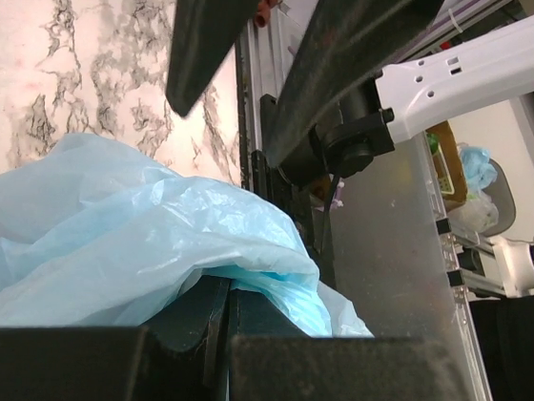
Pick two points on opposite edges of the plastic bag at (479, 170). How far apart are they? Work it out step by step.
Actual span ≈ 15.1 cm
Edge pixels: (473, 147), (484, 187)
Span in the image = sqrt((484 - 473)^2 + (187 - 147)^2) = 41 px
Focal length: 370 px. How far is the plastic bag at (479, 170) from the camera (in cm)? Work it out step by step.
Depth = focal length * actual span / span in the image = 370 * 15.1 / 41 = 136.3 cm
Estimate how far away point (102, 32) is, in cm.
35.1
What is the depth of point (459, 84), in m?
0.326
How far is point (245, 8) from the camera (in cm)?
12.8
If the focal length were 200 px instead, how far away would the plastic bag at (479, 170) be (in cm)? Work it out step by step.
Depth = focal length * actual span / span in the image = 200 * 15.1 / 41 = 73.7 cm
